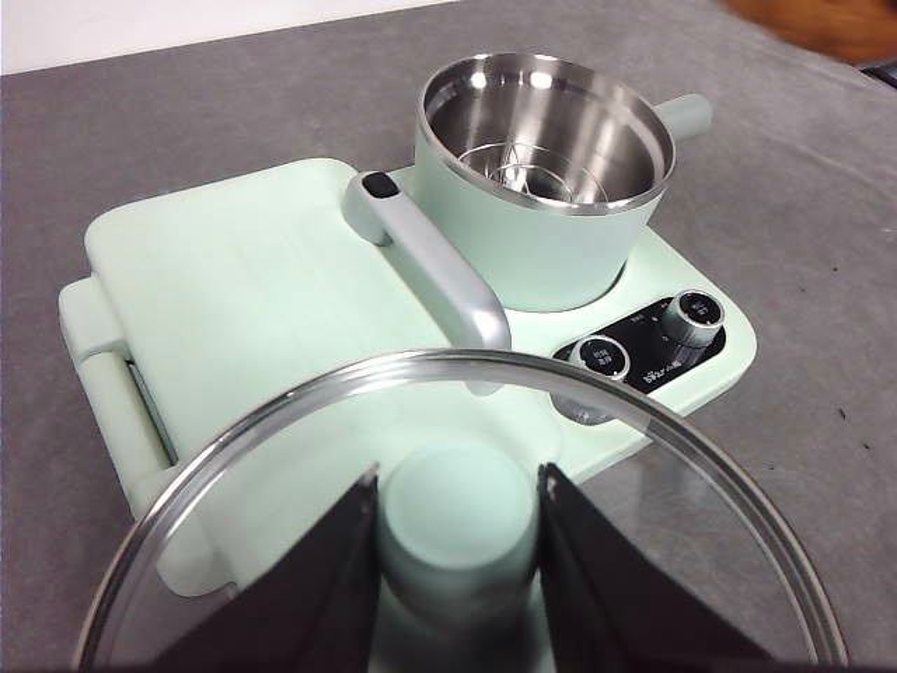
Is the small steamer at (545, 133) more than 30cm in width? (Y/N) N
Guess how far the small steamer at (545, 133) is from the lens. 44.8cm
